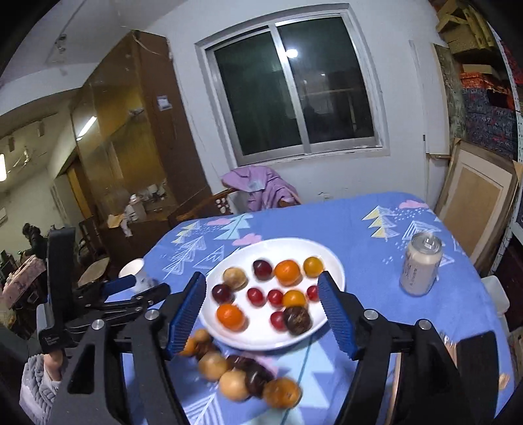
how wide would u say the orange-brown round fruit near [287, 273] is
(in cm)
4.2 centimeters
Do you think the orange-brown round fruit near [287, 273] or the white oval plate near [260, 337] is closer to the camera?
The white oval plate
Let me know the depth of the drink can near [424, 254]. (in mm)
212 millimeters
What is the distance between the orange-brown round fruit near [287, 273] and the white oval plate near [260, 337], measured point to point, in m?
0.116 meters
